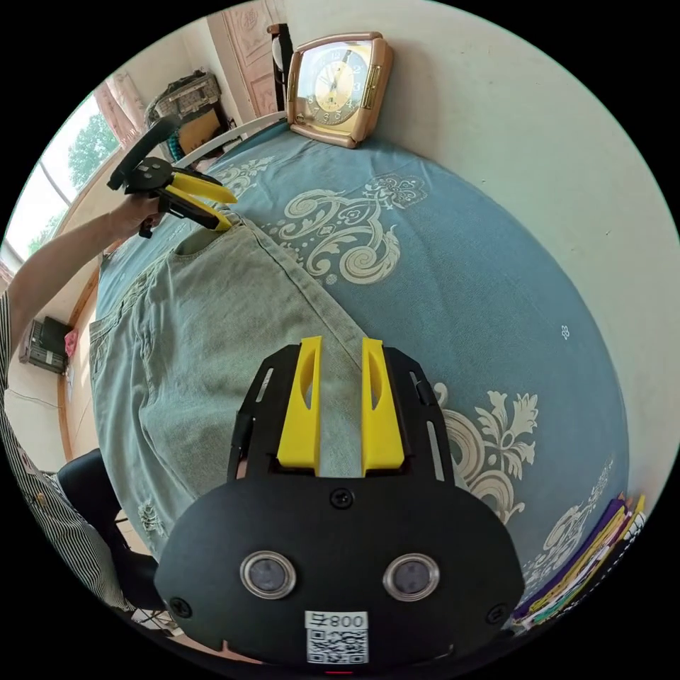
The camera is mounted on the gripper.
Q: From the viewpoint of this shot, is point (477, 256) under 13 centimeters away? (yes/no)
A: no
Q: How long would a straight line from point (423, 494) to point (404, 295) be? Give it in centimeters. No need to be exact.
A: 21 centimeters
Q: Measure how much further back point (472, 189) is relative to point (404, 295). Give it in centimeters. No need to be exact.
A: 4 centimeters
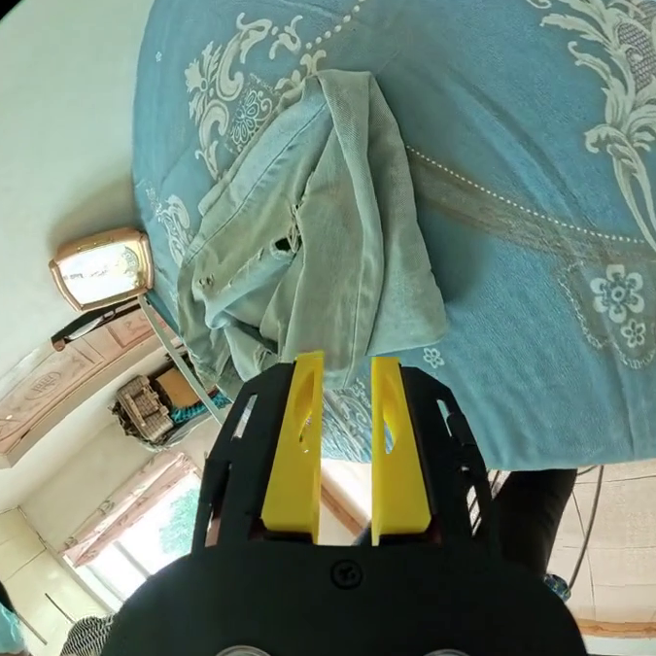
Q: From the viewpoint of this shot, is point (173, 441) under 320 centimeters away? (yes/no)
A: yes
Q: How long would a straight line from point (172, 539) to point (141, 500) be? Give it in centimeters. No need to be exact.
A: 57 centimeters
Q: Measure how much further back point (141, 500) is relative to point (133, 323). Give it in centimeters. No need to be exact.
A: 77 centimeters
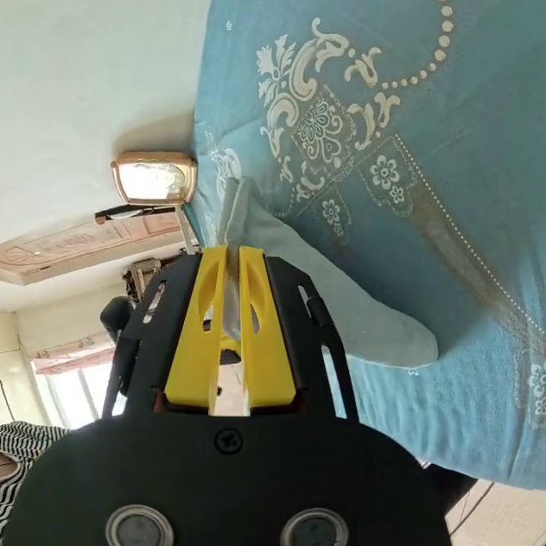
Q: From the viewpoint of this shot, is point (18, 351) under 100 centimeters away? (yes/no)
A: no
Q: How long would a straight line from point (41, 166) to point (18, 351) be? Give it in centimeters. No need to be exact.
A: 328 centimeters
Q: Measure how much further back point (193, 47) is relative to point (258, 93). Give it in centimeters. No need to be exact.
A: 7 centimeters
